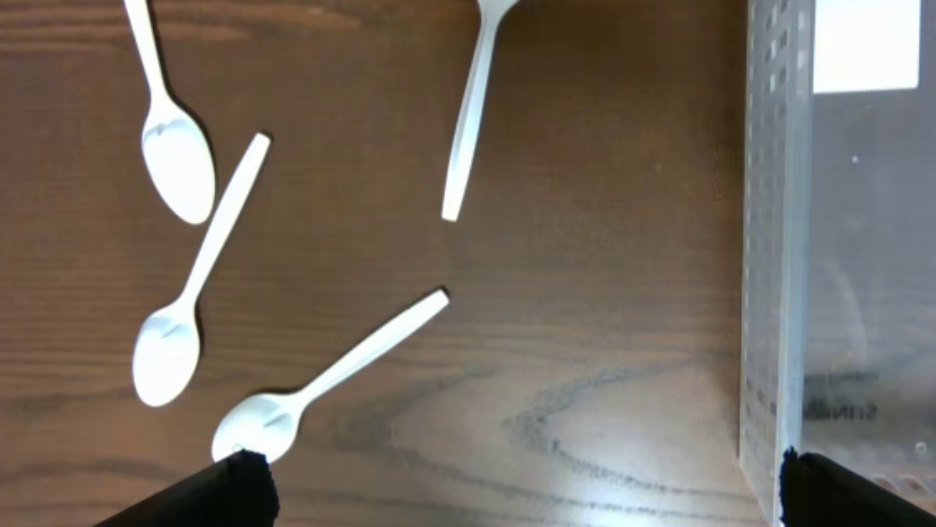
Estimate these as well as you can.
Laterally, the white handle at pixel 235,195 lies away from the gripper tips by 15.4 centimetres to the left.
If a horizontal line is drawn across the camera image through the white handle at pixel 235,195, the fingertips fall below it.
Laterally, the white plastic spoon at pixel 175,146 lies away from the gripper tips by 18.7 centimetres to the left.
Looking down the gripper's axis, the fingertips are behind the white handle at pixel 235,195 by 21.5 centimetres.
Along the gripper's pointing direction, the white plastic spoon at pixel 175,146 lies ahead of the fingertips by 22.5 centimetres.
